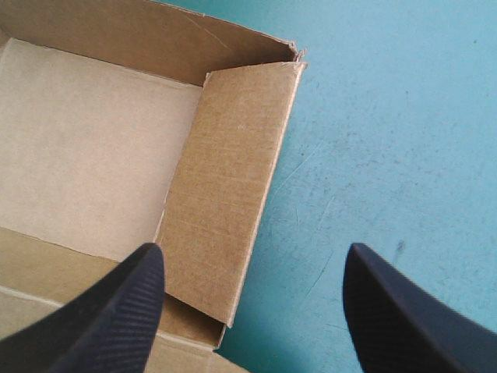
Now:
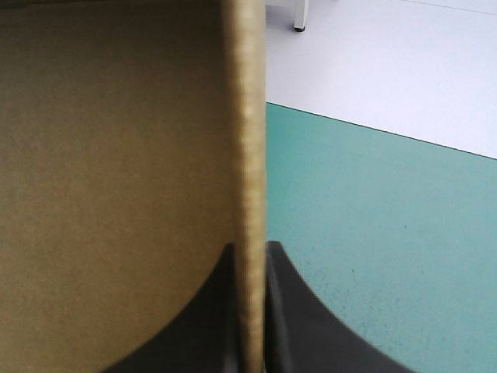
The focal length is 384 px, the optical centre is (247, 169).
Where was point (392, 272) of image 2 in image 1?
[453, 95]
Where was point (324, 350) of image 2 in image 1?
on the gripper
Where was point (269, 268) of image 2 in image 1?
on the gripper
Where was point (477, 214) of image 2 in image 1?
out of view
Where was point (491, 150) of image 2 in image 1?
out of view
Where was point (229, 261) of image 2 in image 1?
on the gripper
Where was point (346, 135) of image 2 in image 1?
out of view
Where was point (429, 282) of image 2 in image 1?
[495, 107]
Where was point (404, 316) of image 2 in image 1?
[461, 143]
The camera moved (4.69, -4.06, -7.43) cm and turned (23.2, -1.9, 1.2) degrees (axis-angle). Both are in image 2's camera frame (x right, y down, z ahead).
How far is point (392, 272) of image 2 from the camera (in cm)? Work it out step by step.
Match in image 1: (453, 95)
Lens distortion: small
Corrected for the turn = (453, 95) rotated by (-23.2, 1.9, -1.2) degrees = (470, 248)
Shift in x = 470 - 392 = 78 px
Pixels from centre = 470 - 247 = 223 px
Depth = (focal length × move right - pixels from centre × move ahead) / shift = (384 × 4.69 - 223 × (-7.43)) / 78 = (1800.96 - (-1656.89)) / 78 = 3457.85 / 78 = 44.3 cm
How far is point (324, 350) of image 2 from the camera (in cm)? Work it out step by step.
Match in image 1: it moves with the camera, so can't triangulate
Depth ≈ 6.6 cm
